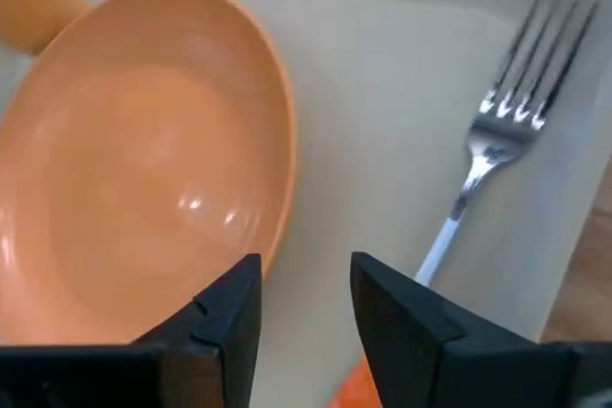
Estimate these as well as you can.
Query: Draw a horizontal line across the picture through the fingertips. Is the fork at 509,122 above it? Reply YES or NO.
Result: YES.
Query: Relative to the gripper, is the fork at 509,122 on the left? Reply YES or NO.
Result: NO
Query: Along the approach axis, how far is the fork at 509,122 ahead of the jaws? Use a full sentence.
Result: Along where the gripper points, the separation between its tips and the fork at 509,122 is 0.068 metres.
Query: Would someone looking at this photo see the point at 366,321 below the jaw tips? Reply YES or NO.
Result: YES.
